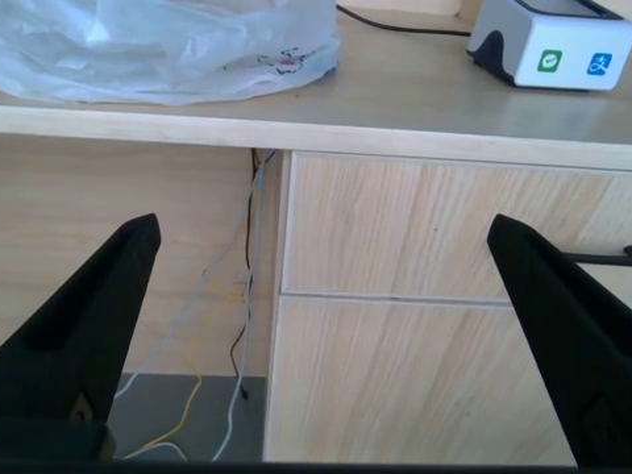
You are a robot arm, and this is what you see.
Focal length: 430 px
depth difference (the spot at [208, 312] farther than the drawers @ [428, 237]):
70.1 centimetres
depth difference (the spot at [564, 187] farther than the spot at [26, 423]):
23.1 centimetres
depth difference (the spot at [227, 157] farther than the spot at [597, 335]):
69.0 centimetres
depth difference (the spot at [393, 356] farther than the spot at [128, 117]):
15.4 centimetres
true distance the spot at [564, 187] to the drawers @ [428, 237]:
9.4 centimetres
real distance the spot at [208, 312] to the spot at [128, 117]:
81.9 centimetres
